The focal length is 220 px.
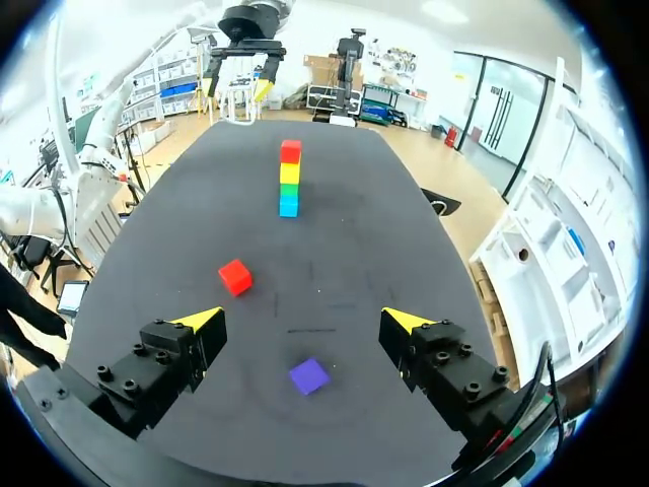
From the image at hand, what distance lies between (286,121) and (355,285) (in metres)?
0.738

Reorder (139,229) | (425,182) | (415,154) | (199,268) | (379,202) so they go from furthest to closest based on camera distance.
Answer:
(415,154)
(425,182)
(379,202)
(139,229)
(199,268)

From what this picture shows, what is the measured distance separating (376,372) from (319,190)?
355 millimetres

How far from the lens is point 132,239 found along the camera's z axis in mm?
295

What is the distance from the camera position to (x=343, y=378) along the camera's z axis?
0.201 metres

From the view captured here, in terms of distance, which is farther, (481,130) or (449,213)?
(481,130)

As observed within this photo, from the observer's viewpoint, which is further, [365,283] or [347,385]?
[365,283]

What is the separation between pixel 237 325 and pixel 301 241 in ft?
0.533

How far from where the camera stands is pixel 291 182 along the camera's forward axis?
13.47 inches

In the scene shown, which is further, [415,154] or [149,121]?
[149,121]

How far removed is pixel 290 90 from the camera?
3530 mm

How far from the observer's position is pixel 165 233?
0.317 m

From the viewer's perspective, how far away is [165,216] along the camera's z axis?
34.7 cm

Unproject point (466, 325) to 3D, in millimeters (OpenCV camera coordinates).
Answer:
(246, 140, 250)

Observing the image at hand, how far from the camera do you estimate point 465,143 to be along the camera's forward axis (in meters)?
3.422

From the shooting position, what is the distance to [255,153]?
0.544 meters

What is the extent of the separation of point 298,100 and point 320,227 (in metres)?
4.251

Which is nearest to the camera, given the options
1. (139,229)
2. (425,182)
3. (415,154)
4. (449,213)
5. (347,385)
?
(347,385)

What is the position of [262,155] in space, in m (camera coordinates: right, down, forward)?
(-0.130, -0.216, 0.535)

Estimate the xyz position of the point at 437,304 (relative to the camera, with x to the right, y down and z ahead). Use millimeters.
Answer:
(195, 105, 276)

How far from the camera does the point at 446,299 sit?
28.3 centimetres

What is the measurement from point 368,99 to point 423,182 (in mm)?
2530

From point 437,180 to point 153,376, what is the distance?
292.4 centimetres
